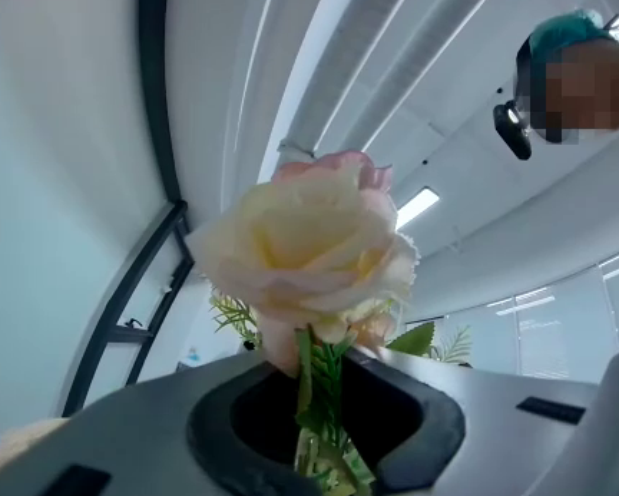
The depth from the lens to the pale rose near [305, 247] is 0.09 m.
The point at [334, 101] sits 0.74 m from the camera.
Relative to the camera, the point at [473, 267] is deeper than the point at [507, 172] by 0.97 m.
